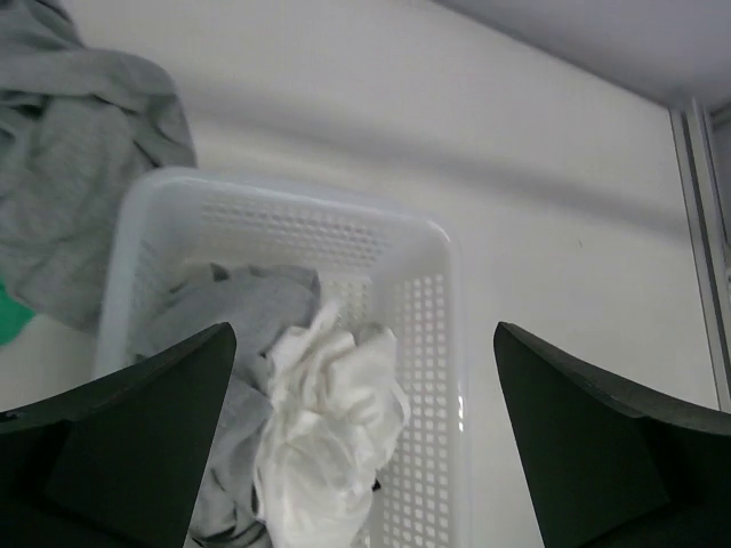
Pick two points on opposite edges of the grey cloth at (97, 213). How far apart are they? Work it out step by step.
Real size ~ 20.0 cm
Edges: (97, 50), (97, 319)
Size in the image = 319 - 50 = 269 px
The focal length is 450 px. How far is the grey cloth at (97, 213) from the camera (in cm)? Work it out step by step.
Distance from the camera = focal length * real size / size in the image = 450 * 20.0 / 269 = 33.5 cm
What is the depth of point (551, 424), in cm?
10.5
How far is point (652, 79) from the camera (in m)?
0.73
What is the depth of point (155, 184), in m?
0.30
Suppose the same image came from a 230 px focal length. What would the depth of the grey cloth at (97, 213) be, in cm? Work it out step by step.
Distance from the camera = focal length * real size / size in the image = 230 * 20.0 / 269 = 17.1 cm
